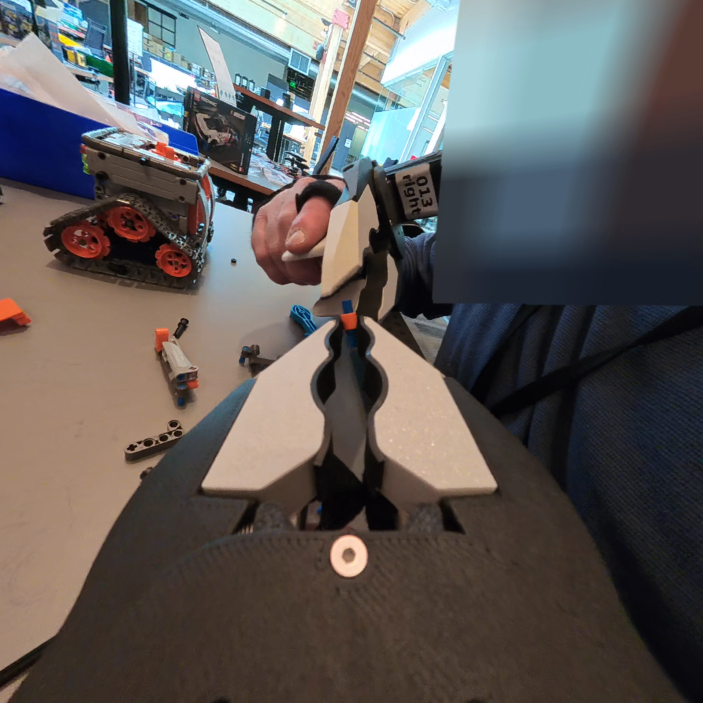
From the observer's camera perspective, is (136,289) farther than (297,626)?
Yes

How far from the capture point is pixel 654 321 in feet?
0.568

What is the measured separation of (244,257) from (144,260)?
15.1 cm

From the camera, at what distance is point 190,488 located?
0.208 feet

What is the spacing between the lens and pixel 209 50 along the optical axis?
62.56 inches

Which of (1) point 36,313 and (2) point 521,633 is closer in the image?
(2) point 521,633

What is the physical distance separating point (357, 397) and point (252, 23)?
7090 mm

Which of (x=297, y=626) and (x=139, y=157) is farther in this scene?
(x=139, y=157)

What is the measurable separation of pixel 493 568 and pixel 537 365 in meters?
0.213

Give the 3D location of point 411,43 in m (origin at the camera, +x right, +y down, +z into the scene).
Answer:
(0.904, -4.622, 4.425)

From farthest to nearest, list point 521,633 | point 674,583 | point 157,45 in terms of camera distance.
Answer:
point 157,45 → point 674,583 → point 521,633

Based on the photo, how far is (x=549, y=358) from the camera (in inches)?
8.42

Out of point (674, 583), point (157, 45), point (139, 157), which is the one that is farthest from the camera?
point (157, 45)

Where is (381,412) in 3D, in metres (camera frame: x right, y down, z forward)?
(0.008, 0.017, 0.082)

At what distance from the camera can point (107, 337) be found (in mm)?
240

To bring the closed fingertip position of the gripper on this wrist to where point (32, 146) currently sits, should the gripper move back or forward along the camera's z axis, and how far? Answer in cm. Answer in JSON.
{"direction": "forward", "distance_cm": 21.4}

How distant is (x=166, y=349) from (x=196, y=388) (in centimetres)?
3.7

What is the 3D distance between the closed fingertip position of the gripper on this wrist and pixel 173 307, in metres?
0.235

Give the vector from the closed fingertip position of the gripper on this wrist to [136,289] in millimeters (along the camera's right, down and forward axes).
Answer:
(-219, -48, 150)

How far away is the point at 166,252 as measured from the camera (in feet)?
1.027

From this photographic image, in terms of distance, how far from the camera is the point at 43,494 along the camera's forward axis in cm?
14.7

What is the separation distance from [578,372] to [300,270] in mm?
212

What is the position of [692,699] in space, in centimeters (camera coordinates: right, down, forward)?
(16.9, 17.3, 14.6)

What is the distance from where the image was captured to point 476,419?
0.080 meters

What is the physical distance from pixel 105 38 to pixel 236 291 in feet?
18.244

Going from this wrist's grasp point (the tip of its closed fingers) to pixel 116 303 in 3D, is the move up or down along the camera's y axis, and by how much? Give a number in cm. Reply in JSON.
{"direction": "up", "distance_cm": 2.9}

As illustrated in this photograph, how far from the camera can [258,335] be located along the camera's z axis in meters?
0.314
